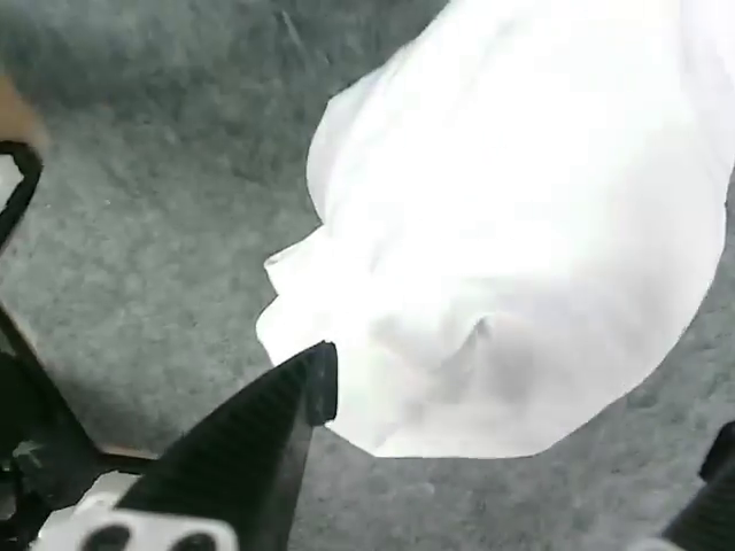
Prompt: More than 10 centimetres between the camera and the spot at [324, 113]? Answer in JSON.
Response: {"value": true}

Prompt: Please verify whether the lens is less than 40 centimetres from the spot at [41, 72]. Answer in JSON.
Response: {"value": true}

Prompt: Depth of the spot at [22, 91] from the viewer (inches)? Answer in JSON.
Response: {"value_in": 7.6}

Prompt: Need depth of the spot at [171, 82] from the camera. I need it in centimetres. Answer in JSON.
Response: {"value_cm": 19.6}

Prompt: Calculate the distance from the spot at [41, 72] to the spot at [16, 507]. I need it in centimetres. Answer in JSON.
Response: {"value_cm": 21.5}

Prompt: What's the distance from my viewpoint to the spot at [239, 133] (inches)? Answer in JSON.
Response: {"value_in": 8.0}

